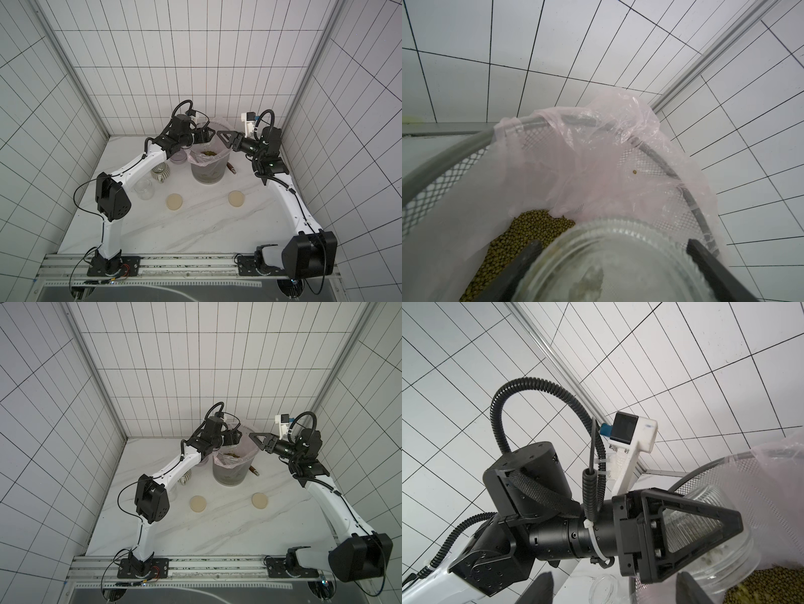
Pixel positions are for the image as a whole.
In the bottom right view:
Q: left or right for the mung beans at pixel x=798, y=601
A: Easy: right.
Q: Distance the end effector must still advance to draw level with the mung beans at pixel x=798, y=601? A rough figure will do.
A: The mung beans at pixel x=798, y=601 is 12 centimeters ahead.
